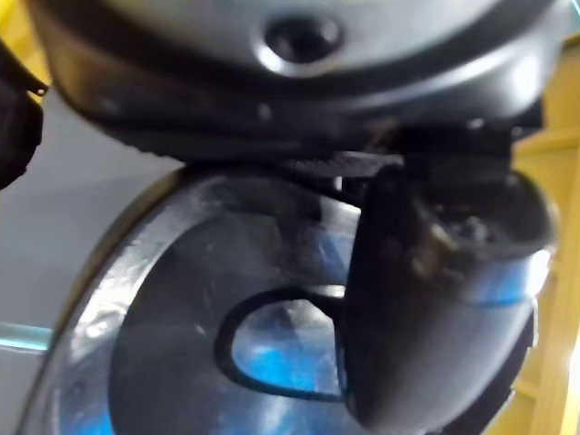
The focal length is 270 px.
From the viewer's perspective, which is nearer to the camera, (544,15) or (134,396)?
(544,15)

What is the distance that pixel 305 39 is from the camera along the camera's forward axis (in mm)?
43

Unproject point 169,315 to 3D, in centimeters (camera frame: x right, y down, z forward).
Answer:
(-3.3, 2.7, 7.6)

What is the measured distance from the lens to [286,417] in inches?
3.43

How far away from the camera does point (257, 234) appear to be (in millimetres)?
78

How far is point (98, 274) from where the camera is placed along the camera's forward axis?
6.4cm

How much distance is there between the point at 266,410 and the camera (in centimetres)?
8.6

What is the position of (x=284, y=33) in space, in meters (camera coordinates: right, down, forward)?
(-0.001, -0.027, 0.043)

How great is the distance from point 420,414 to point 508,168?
0.055 m

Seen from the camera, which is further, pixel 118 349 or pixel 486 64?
pixel 118 349

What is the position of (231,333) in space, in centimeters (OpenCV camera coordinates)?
(-1.8, 3.5, 8.1)

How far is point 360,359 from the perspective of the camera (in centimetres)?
6.2

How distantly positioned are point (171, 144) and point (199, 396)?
7.2cm

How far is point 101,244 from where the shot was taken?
0.069 metres

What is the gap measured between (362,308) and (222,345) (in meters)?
0.045

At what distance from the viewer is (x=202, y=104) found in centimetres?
4.8

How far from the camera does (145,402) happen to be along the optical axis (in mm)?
74

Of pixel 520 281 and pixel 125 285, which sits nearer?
pixel 520 281

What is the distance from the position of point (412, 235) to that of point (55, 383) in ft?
0.265

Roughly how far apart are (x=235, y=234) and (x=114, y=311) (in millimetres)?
34

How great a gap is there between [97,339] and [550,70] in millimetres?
106
